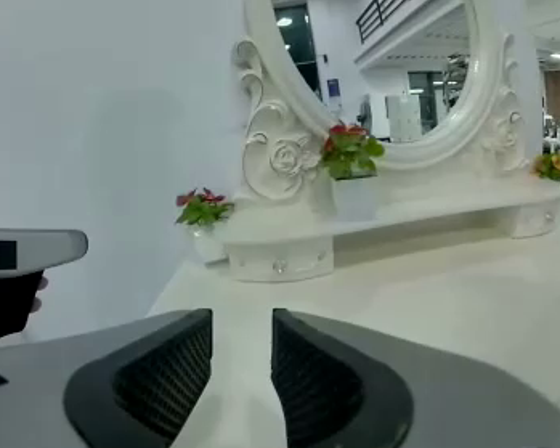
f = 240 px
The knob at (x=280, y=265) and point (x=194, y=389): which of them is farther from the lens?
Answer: knob at (x=280, y=265)
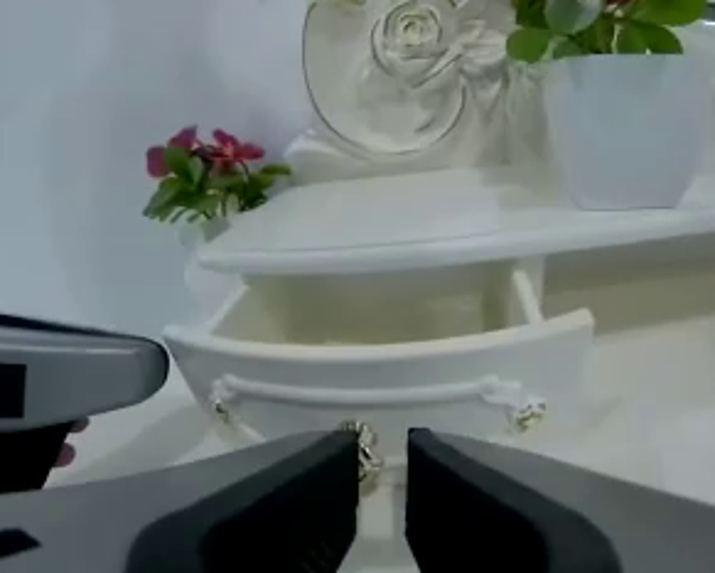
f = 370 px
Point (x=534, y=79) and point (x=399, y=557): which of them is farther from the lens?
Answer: point (x=534, y=79)
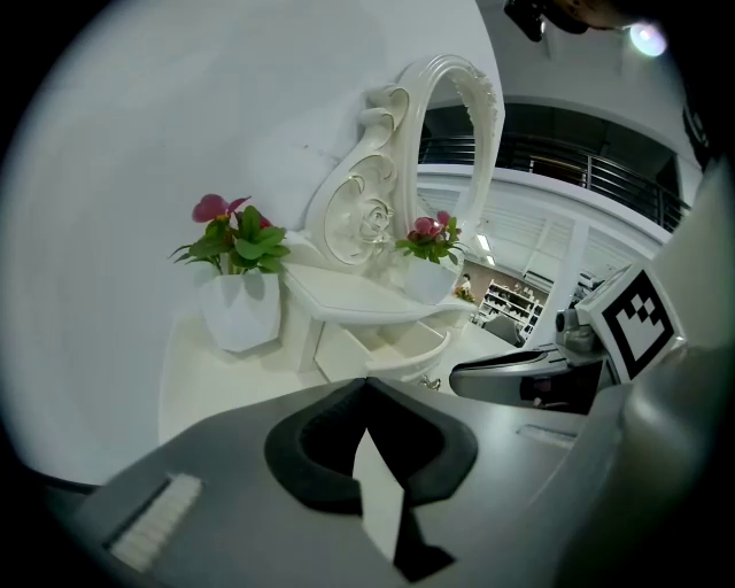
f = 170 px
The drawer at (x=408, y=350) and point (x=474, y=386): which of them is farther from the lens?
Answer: drawer at (x=408, y=350)
